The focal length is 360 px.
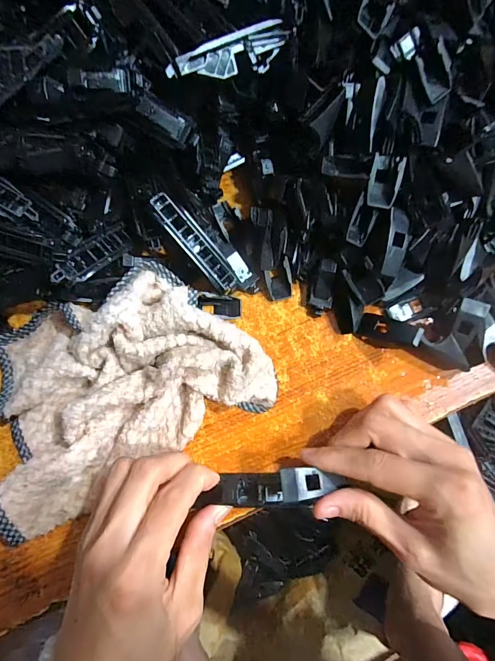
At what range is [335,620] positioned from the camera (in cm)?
47.7

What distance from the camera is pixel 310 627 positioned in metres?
0.483

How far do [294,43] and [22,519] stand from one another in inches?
12.50

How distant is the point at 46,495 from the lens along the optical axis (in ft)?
0.703

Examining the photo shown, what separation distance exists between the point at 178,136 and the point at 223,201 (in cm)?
8.2

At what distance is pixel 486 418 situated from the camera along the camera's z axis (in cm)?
70.4

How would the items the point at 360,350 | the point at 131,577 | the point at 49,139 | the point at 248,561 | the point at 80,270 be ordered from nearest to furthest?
the point at 131,577
the point at 49,139
the point at 80,270
the point at 360,350
the point at 248,561

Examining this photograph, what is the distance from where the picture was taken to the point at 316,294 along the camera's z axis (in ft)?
0.832

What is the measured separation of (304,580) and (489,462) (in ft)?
1.355

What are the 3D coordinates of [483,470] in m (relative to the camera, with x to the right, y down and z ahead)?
(0.448, 0.265, 0.687)

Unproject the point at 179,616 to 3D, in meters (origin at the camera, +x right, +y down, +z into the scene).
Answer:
(-0.033, 0.140, 0.178)

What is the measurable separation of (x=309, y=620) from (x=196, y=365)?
47.6 centimetres

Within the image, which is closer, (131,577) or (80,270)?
(131,577)

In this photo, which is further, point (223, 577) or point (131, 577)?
point (223, 577)

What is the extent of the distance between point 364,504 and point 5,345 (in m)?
0.250

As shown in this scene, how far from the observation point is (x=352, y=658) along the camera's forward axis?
439 millimetres

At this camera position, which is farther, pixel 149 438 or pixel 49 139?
pixel 149 438

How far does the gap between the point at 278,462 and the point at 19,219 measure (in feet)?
0.699

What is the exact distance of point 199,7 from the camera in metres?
0.215

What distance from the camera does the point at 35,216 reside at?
8.31 inches

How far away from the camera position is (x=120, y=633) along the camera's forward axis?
0.157 meters

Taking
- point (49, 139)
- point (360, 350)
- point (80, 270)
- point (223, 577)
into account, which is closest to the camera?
point (49, 139)

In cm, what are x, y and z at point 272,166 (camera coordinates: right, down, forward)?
(1.8, -11.7, 26.0)
